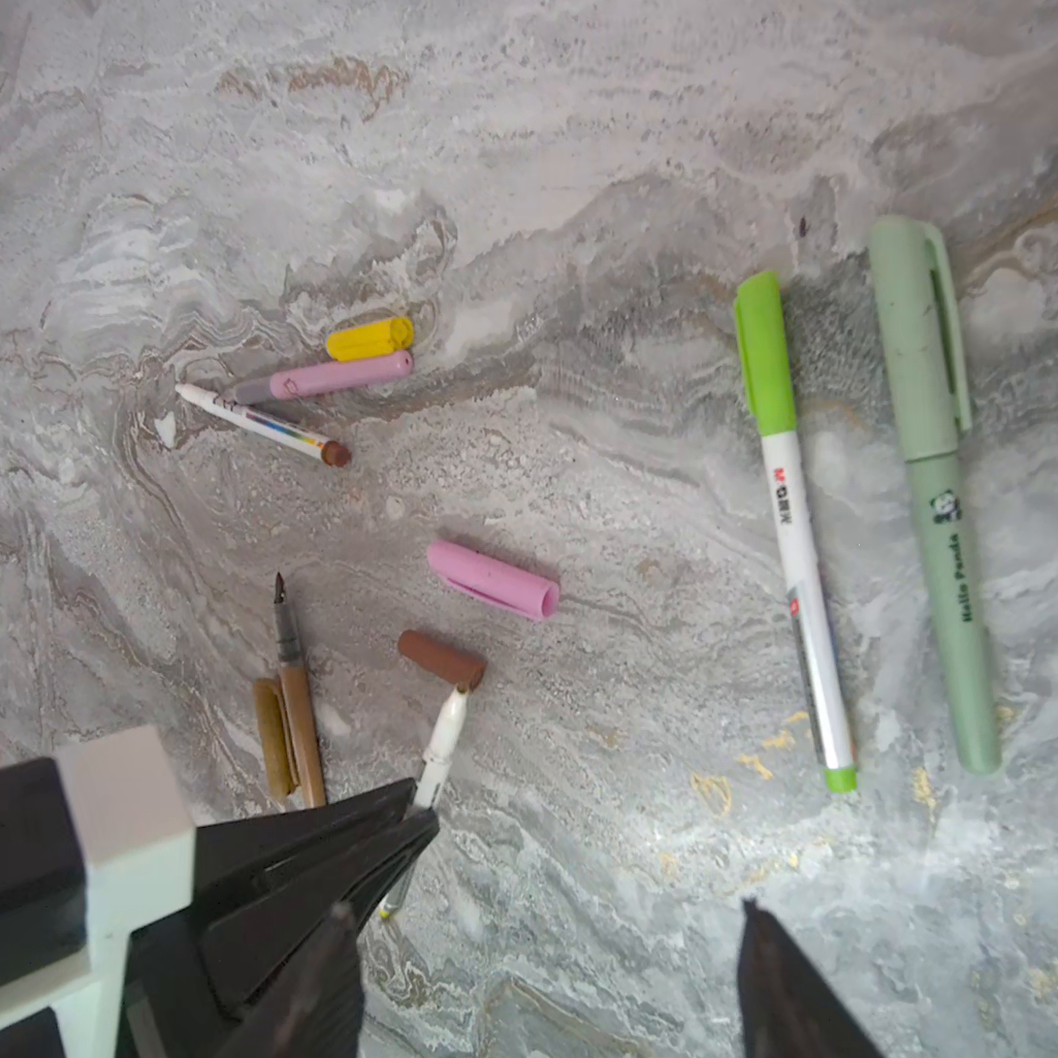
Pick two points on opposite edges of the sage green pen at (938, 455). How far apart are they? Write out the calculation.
True span ≈ 13.5 cm
Opposite edges: (903, 218), (985, 773)
Span in pixels = √((985 − 903)² + (773 − 218)²) = 561 px
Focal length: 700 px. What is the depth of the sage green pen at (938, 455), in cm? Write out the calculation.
Depth = focal length × true span ÷ span in pixels = 700 × 13.5 ÷ 561 = 16.8 cm
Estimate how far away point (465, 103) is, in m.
0.251
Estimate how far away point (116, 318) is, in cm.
40.1
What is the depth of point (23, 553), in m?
0.521
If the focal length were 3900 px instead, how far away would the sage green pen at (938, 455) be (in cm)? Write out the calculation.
Depth = focal length × true span ÷ span in pixels = 3900 × 13.5 ÷ 561 = 93.9 cm
